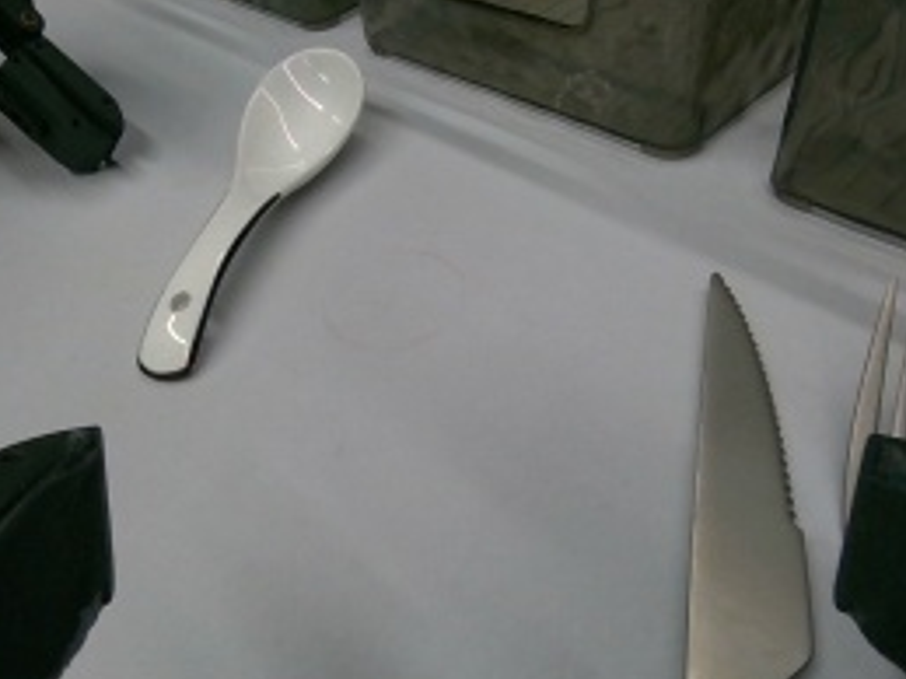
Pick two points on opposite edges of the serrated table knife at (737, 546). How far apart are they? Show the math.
True span ≈ 1.9 cm
Endpoints: (695, 545), (803, 550)
Span in the image = √((803 - 695)² + (550 - 545)²) = 108 px
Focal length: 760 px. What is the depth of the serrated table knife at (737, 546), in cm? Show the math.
Depth = focal length × true span / span in the image = 760 × 1.9 / 108 = 13.4 cm
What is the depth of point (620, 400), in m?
0.173
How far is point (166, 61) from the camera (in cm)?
33.3
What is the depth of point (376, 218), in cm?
23.3
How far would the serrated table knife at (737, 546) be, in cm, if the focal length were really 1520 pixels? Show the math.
Depth = focal length × true span / span in the image = 1520 × 1.9 / 108 = 26.7 cm
